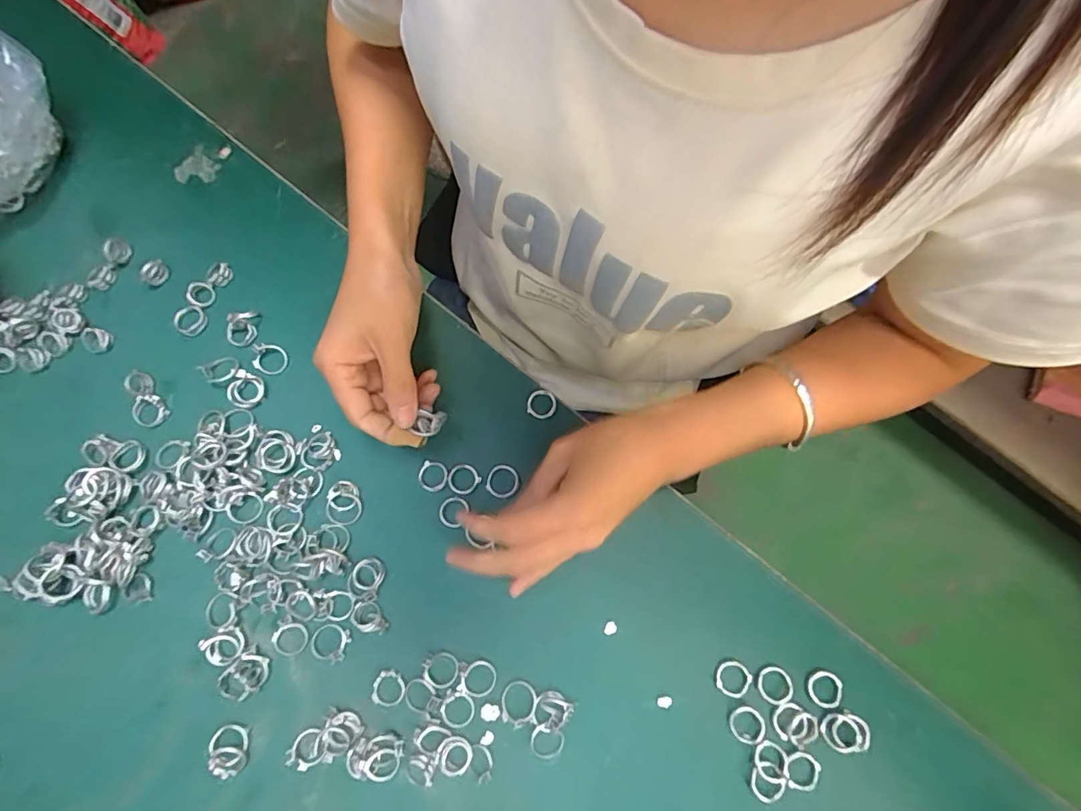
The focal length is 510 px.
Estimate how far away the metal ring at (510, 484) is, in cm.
34.6
